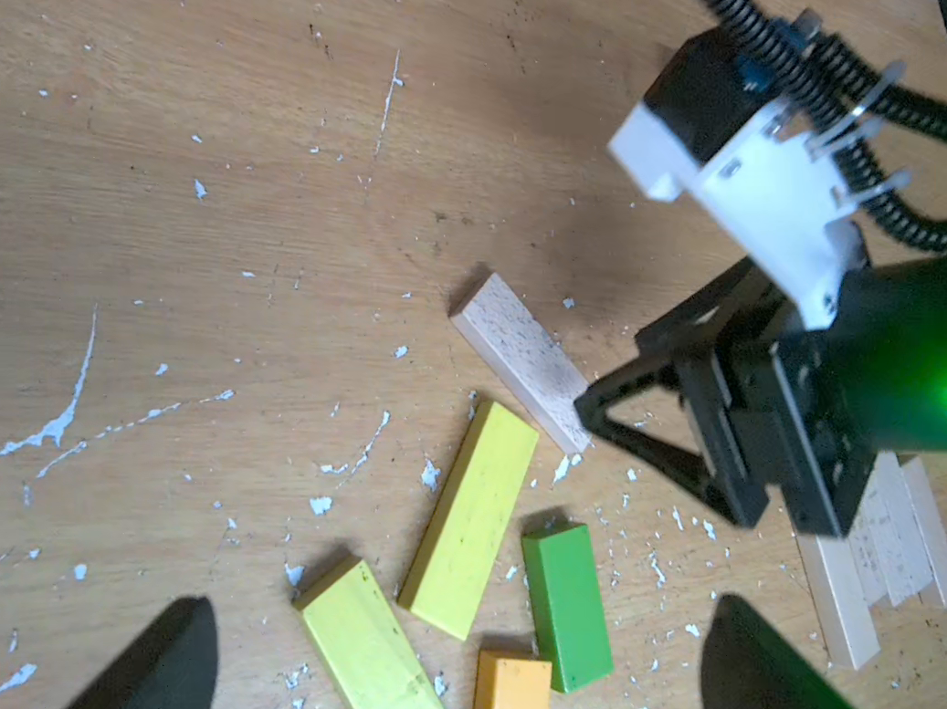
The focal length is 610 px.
Okay, and how long is the speckled pale block @ (494, 321)? A rough figure will do.
81mm end to end.

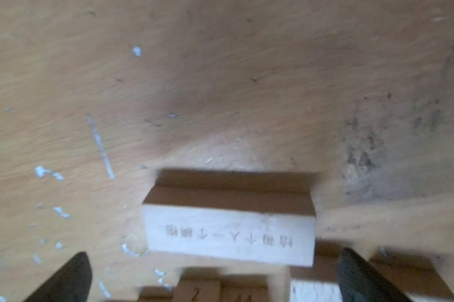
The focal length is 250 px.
Okay, and how long is the pale wooden block @ (215, 223)? A rough figure will do.
71mm end to end.

